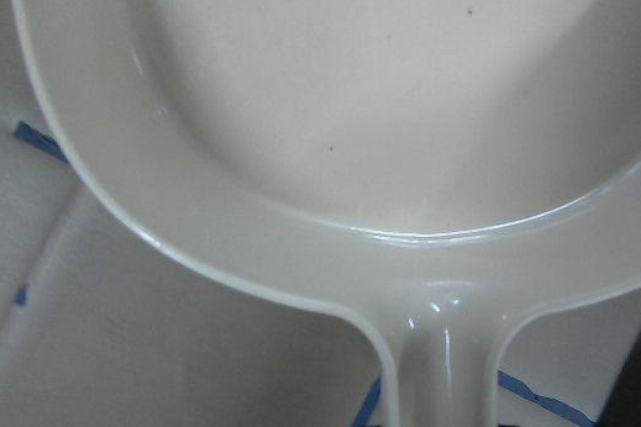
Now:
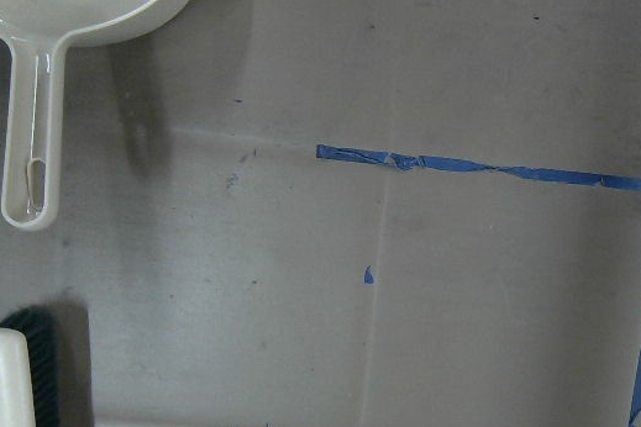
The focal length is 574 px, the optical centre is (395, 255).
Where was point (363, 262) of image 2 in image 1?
[22, 276]
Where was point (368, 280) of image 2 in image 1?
[21, 300]
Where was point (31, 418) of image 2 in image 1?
out of view
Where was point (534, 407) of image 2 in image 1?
out of view
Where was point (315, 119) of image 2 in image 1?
[32, 93]
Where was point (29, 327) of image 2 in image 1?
out of view
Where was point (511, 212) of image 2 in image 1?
[220, 287]
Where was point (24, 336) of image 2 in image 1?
out of view
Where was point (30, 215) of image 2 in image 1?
out of view
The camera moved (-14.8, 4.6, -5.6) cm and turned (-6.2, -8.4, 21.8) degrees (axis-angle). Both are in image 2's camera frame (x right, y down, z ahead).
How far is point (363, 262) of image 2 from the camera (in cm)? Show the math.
In image 1: (22, 276)
Lens distortion: small
Without the rotation = (22, 276) rotated by (6.2, 8.4, -21.8) degrees = (153, 327)
Shift in x = 153 − 363 = -210 px
Pixels from centre = 153 − 395 = -242 px
Depth = (focal length × move right − pixels from centre × move ahead) / shift = (574 × (-14.8) − (-242) × (-5.6)) / (-210) = (-8495.2 − 1355.2) / (-210) = -9850.4 / (-210) = 46.9 cm
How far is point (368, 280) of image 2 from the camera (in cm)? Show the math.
In image 1: (21, 300)
Lens distortion: small
Without the rotation = (21, 300) rotated by (6.2, 8.4, -21.8) degrees = (161, 347)
Shift in x = 161 − 368 = -207 px
Pixels from centre = 161 − 395 = -234 px
Depth = (focal length × move right − pixels from centre × move ahead) / shift = (574 × (-14.8) − (-234) × (-5.6)) / (-207) = (-8495.2 − 1310.4) / (-207) = -9805.6 / (-207) = 47.4 cm
